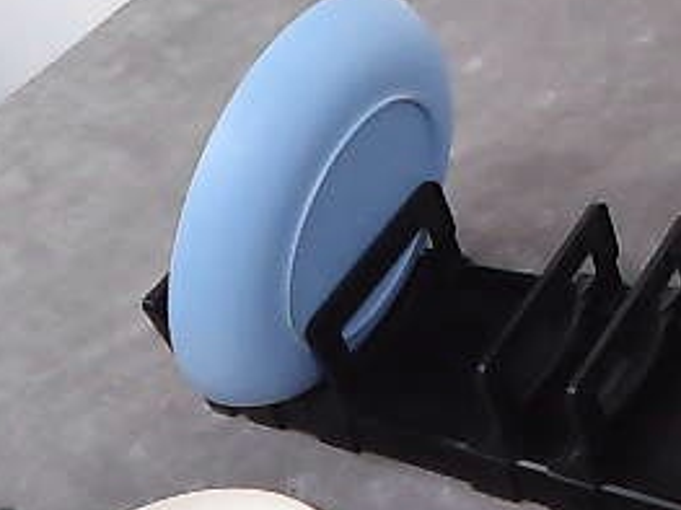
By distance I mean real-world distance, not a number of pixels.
Going straight from the spot at pixel (16,135) to the spot at pixel (552,71) covers 443 millimetres.
Comparing how far the spot at pixel (16,135) and the spot at pixel (273,244) are from the camera, the nearer is the spot at pixel (273,244).
Along the camera's viewing axis, the spot at pixel (236,71) is 897 millimetres out.
